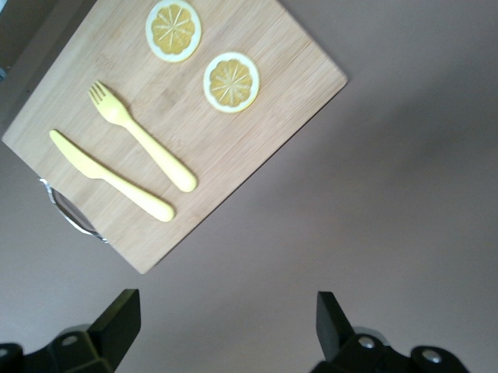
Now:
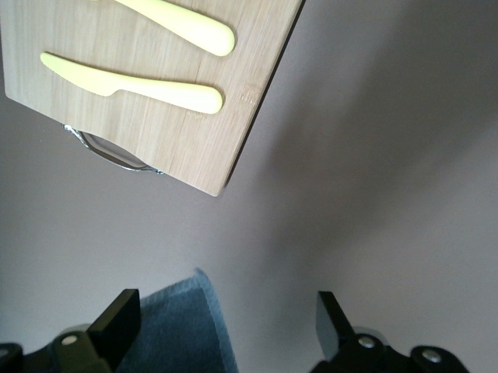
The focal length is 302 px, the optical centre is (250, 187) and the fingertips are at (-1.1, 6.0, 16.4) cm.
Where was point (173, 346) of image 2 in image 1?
out of view
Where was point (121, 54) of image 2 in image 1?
[114, 157]
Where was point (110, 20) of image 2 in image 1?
[116, 135]
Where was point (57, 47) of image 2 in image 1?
[67, 131]
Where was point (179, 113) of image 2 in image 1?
[139, 210]
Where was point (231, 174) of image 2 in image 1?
[159, 262]
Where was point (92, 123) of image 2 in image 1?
[66, 188]
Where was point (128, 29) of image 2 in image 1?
[127, 146]
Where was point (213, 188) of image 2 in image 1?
[143, 268]
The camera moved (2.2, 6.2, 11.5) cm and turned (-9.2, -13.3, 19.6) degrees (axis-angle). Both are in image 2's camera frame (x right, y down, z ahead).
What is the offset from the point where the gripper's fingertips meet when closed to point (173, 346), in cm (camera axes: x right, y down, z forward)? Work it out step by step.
In image 1: out of view, so can't triangulate
Depth by eye ≈ 14.4 cm
Right of the camera ≈ -3.8 cm
Down from the camera ≈ 7.7 cm
From the fingertips = (right, down, depth) - fingertips = (-3.8, 7.7, 14.4) - (-1.1, 6.0, 16.4) = (-2.7, 1.7, -2.0) cm
Would closing now pinch that exact spot? maybe
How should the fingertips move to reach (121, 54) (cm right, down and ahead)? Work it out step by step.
In image 1: (114, 157)
Lens distortion: small
Without the rotation = (114, 157) rotated by (9.2, 13.3, -19.6) degrees = (179, 146)
Parallax in y = 146 - 54 = 92 px
Pixels from centre = 146 - 187 = -41 px
Depth = (focal length × move down - pixels from centre × move ahead) / parallax = (302 × 6.2 - (-41) × 11.5) / 92 = (1872.4 - (-471.5)) / 92 = 2343.9 / 92 = 25.5 cm
Right of the camera ≈ -11.0 cm
Down from the camera ≈ -11.3 cm
From the fingertips = (right, down, depth) - fingertips = (-11.0, -11.3, 25.5) - (-1.1, 6.0, 16.4) = (-9.9, -17.3, 9.1) cm
Would closing now pinch that exact spot? no
